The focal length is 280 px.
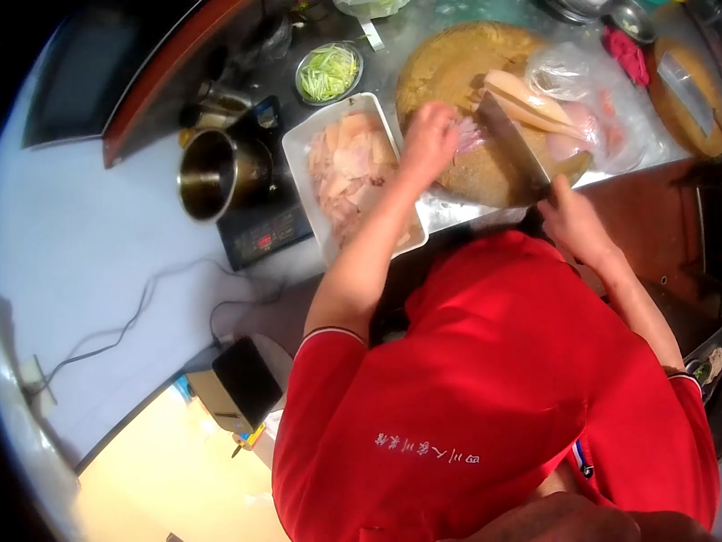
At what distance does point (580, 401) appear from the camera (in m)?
0.138

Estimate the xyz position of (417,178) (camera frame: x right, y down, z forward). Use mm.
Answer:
(81, -137, 390)

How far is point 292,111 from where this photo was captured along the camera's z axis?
23.47 inches

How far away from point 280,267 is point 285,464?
22.90 inches

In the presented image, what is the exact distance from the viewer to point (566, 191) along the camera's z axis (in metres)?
0.292

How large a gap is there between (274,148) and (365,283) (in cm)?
42.2

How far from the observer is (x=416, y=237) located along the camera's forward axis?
0.568m

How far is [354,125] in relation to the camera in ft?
1.759

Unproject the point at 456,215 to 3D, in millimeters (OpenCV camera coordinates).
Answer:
(201, -120, 558)

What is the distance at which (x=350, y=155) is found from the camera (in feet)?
1.762

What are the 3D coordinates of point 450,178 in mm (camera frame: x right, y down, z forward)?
(152, -164, 451)

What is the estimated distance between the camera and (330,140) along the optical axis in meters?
0.552

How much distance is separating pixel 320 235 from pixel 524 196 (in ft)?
1.341

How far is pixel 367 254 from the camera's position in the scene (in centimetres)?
39.4

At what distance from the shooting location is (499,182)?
42.6 cm
